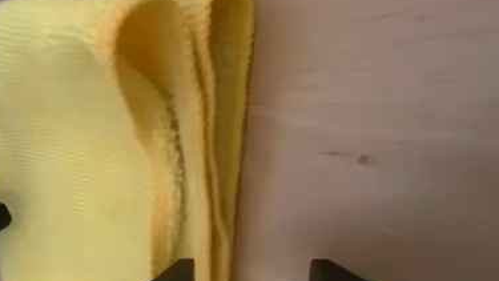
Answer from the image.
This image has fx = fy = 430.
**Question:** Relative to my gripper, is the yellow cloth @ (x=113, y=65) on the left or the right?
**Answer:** left

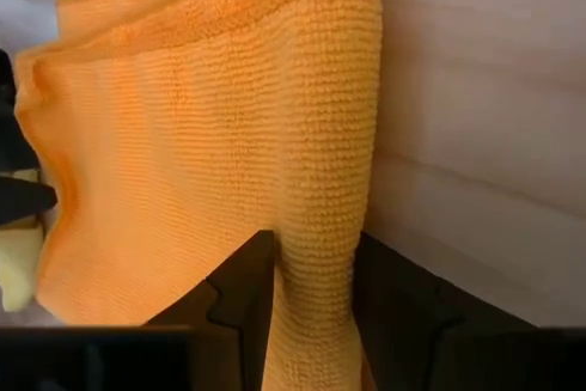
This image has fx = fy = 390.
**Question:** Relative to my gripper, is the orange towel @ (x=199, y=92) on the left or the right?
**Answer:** left

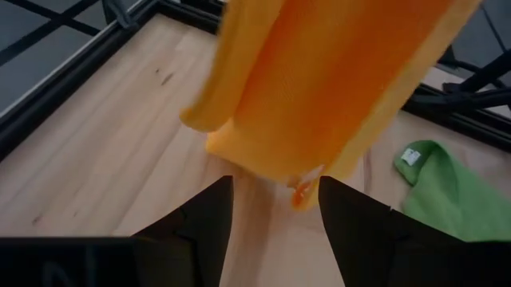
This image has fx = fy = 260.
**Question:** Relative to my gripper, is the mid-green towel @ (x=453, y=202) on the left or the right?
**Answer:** right

